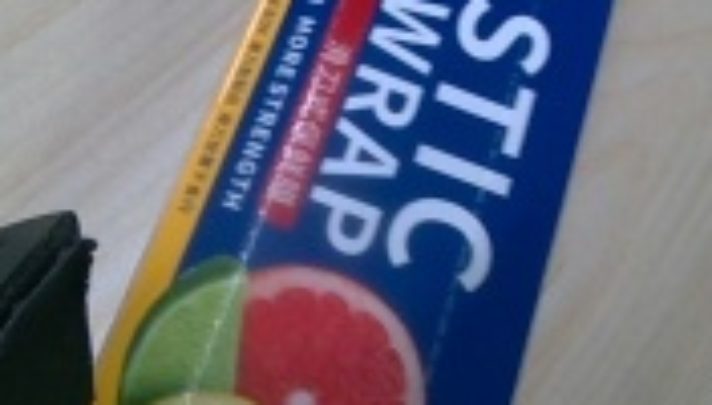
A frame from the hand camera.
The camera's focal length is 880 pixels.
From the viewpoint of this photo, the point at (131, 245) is 16.6 cm away.
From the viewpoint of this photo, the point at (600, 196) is 18.5 cm away.
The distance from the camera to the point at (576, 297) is 17.6 cm.
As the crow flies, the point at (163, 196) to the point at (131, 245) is 1.2 cm.
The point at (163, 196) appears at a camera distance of 17.0 cm.
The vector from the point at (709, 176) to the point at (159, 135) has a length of 11.7 cm.
